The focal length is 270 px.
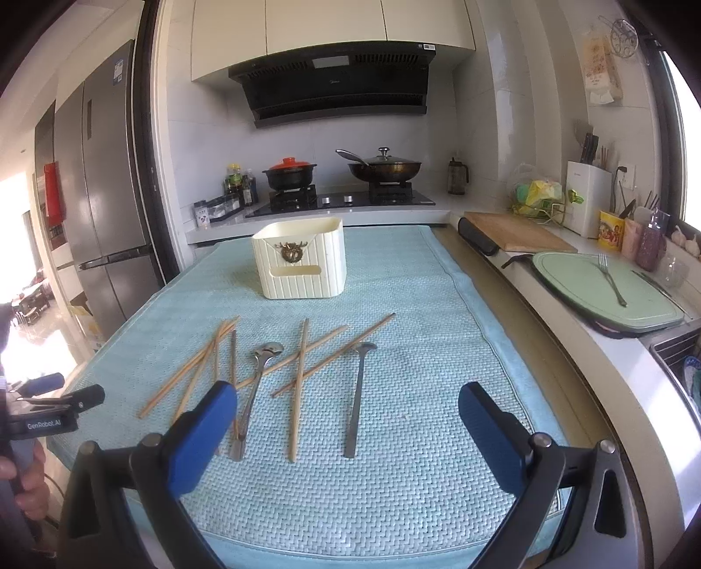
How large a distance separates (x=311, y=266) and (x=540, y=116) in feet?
3.464

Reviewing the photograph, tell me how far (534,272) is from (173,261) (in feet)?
3.900

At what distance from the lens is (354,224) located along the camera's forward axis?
0.905 m

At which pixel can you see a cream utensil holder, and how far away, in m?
[302,262], 0.472 m

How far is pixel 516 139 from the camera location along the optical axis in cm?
74.9

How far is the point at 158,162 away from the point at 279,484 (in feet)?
3.594

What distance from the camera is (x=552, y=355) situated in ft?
1.026

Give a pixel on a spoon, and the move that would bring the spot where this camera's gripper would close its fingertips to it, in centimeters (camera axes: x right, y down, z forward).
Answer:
(259, 381), offset (-11.2, 6.3, 19.2)

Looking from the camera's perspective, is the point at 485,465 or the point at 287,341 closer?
the point at 485,465

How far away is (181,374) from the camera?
1.122 ft

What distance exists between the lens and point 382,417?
0.896 ft

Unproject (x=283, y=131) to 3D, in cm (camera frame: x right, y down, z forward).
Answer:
(-34.2, -93.9, 123.2)

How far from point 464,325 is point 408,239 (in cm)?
43.5

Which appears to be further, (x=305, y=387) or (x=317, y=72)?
(x=317, y=72)

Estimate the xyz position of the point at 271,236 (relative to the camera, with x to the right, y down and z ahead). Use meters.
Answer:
(-0.160, -0.144, 0.550)

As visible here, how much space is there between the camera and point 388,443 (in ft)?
0.795

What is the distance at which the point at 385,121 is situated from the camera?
1179 millimetres

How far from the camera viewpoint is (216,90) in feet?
3.229

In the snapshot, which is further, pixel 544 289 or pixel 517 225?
pixel 517 225
